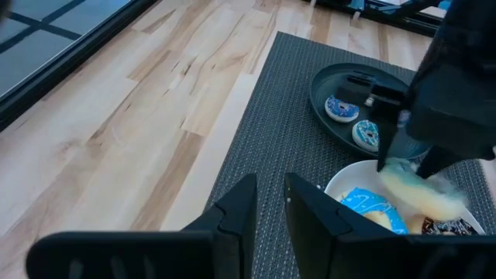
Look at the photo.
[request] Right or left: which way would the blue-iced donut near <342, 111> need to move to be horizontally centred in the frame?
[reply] Left
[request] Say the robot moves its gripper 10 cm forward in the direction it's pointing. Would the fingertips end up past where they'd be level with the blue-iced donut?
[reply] No
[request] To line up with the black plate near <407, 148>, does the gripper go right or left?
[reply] Right
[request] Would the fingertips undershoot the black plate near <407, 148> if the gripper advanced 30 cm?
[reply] No
